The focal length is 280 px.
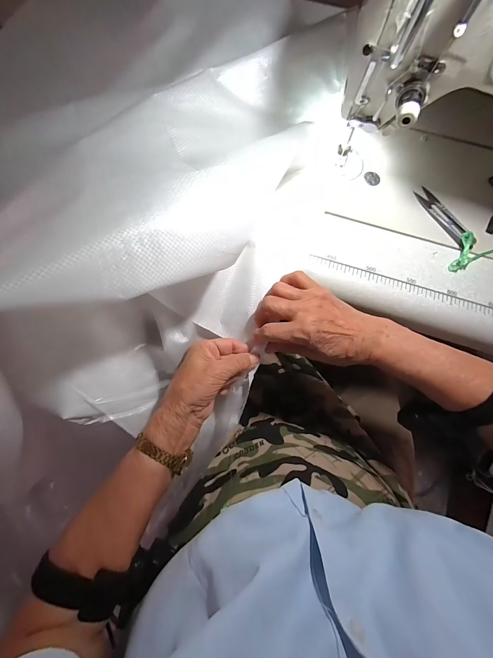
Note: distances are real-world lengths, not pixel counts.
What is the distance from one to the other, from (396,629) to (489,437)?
20.0 centimetres

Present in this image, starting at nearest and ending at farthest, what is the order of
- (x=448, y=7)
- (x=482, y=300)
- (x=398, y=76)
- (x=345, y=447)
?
(x=448, y=7)
(x=398, y=76)
(x=482, y=300)
(x=345, y=447)

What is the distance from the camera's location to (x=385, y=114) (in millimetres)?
296

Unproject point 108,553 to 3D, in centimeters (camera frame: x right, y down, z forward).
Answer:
(-11.9, 19.2, 23.6)

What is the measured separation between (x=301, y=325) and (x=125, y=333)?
0.620 ft

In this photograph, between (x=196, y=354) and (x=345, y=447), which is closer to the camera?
(x=196, y=354)

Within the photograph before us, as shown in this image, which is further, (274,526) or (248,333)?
(248,333)

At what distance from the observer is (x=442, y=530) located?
0.740 ft

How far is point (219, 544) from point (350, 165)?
0.452m

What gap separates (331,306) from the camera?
298mm

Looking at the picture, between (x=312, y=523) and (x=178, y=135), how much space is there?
0.365 m

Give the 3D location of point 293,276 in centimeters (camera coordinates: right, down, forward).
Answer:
(5.3, -5.9, 30.9)

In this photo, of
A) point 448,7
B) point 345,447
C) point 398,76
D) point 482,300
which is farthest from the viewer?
point 345,447

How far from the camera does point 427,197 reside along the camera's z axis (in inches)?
14.31

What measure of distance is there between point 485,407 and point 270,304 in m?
0.225

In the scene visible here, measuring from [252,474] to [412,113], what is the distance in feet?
1.303

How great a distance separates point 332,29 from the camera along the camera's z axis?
0.323 m

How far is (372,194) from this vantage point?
36.8 centimetres

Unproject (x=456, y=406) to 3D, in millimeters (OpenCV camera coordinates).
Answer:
(205, 75, 269)

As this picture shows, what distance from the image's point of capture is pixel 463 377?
0.862ft

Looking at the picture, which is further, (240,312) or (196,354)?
(240,312)

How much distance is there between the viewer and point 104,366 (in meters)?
0.280

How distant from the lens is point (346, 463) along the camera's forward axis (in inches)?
13.96
